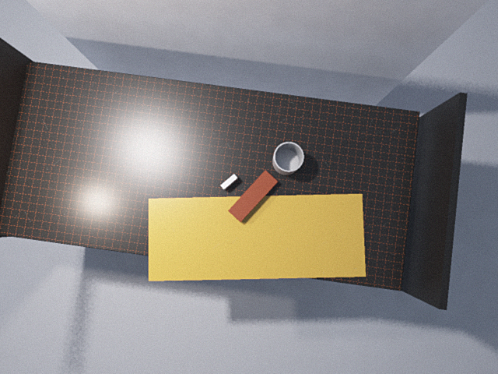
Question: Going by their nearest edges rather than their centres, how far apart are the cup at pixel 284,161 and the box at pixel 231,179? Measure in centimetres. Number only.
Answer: 11

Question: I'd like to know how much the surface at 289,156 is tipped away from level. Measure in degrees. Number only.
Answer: 1

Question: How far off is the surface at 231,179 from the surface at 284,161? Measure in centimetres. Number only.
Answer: 17

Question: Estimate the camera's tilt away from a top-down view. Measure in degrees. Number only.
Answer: 5

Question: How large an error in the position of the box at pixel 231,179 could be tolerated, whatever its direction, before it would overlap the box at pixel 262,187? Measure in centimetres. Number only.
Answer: 4

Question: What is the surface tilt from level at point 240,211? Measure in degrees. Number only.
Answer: 0

